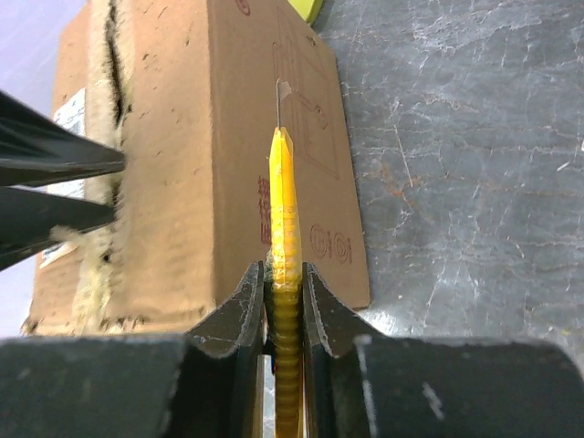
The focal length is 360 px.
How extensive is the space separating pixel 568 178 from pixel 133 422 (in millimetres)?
297

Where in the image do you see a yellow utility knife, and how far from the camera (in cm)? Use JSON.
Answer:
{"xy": [283, 210], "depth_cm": 11.3}

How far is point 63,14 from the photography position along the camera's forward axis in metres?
0.532

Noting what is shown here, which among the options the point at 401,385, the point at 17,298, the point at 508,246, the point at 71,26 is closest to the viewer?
the point at 401,385

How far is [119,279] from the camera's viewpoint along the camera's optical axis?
7.55 inches

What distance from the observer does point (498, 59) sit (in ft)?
0.915

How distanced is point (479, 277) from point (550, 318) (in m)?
0.048

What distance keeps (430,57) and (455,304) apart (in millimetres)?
211

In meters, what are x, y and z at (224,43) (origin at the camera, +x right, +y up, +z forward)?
(-0.037, 0.098, 0.196)

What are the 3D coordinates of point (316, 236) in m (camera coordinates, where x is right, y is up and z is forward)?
(0.018, -0.011, 0.243)

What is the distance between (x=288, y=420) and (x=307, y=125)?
0.207 metres

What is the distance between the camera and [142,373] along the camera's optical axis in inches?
1.27

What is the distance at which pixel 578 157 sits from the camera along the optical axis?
0.786 ft

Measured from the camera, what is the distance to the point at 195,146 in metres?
0.176

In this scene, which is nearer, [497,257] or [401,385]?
[401,385]

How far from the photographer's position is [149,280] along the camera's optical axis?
17.8 cm

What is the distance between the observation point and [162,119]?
7.66 inches
